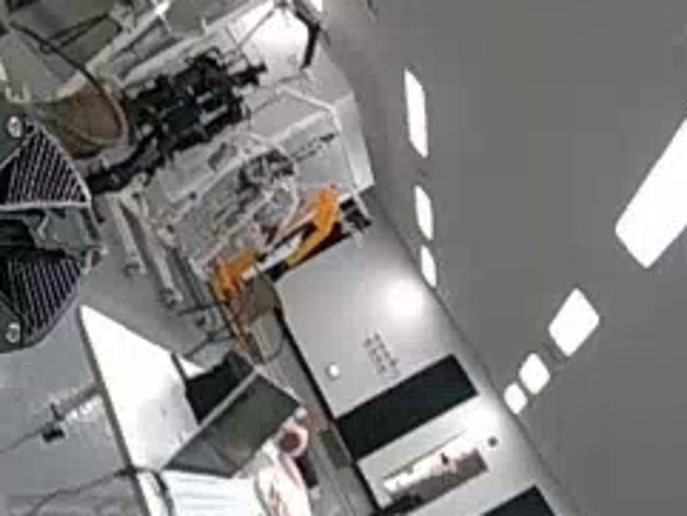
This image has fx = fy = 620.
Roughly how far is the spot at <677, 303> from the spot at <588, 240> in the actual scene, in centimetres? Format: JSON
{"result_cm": 74.2}
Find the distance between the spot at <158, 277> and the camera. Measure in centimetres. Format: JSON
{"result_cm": 449.6}
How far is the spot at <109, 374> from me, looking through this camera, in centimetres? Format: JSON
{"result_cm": 106.4}
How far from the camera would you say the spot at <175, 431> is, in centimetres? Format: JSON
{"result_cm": 121.8}
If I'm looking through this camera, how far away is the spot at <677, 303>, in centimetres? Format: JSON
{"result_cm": 363.5}
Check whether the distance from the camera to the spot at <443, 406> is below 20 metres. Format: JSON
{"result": true}
